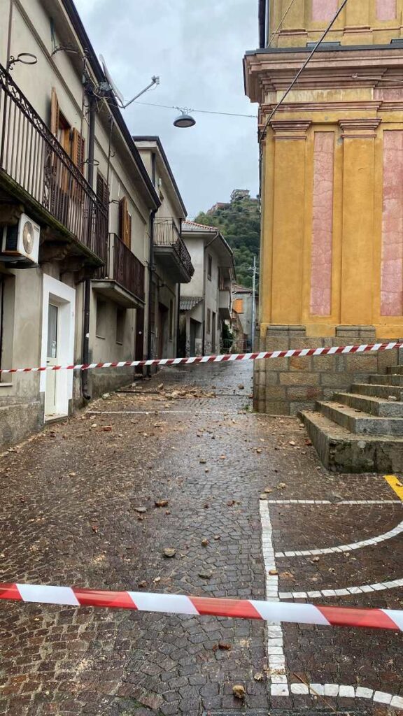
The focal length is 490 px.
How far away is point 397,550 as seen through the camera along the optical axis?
11.1ft

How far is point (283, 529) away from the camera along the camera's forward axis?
12.4ft

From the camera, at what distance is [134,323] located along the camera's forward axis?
16.5m

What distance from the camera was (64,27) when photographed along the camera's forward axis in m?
8.36

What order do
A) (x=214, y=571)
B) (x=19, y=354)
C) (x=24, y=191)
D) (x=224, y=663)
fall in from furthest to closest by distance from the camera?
(x=19, y=354) > (x=24, y=191) > (x=214, y=571) > (x=224, y=663)

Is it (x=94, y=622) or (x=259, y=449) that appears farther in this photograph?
(x=259, y=449)

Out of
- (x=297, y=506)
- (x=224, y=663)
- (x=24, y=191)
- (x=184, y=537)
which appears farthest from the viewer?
(x=24, y=191)

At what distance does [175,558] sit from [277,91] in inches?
379

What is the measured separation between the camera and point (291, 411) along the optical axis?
9.59 metres

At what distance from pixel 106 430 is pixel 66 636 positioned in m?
5.66

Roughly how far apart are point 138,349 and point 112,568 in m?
14.7

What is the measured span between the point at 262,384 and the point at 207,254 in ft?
69.3

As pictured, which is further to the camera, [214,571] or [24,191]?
[24,191]

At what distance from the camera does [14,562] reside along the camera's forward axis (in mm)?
3234

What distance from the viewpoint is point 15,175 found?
6645mm

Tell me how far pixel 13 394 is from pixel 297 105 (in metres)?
7.83

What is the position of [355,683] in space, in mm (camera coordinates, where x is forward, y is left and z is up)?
(2076, -656, -1386)

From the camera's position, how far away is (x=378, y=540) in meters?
3.56

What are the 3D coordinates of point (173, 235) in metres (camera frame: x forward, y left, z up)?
(20.53, 1.16, 5.14)

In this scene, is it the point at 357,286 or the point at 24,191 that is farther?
the point at 357,286

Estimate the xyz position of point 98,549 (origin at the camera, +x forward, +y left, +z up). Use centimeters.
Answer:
(342, 72, -134)

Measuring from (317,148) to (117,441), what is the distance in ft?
23.3

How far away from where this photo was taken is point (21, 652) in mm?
2311
